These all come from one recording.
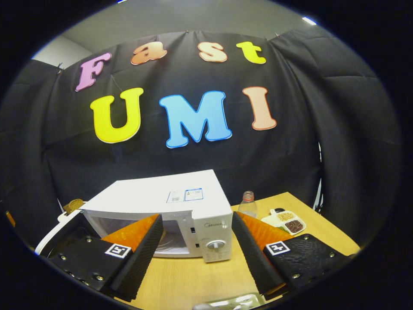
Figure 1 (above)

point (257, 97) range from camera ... 27.6 inches
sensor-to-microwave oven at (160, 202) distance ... 11.3 inches
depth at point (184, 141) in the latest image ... 26.3 inches
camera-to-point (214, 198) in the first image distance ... 11.5 inches
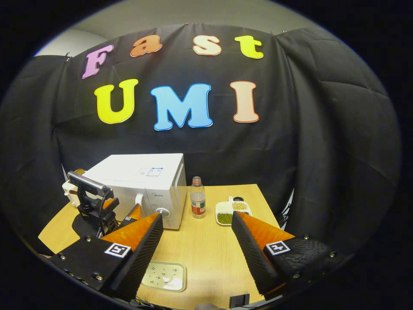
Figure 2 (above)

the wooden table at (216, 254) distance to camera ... 13.8 inches
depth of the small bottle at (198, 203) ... 19.4 inches
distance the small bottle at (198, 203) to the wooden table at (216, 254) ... 9.2 inches
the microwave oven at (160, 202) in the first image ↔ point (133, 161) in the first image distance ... 17.7 inches
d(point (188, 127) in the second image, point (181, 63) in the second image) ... 18.2 inches
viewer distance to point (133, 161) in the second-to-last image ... 25.0 inches
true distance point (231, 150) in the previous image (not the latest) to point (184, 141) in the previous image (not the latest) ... 9.8 inches
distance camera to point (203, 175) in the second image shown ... 34.2 inches
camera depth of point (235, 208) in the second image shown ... 22.3 inches
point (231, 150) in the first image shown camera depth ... 27.8 inches
